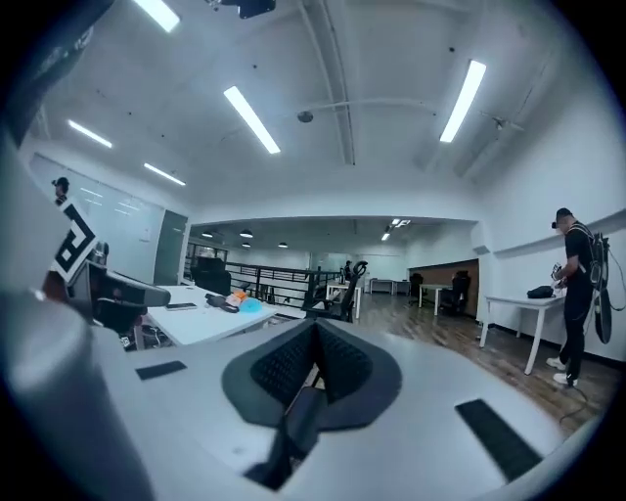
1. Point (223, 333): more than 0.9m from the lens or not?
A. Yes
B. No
B
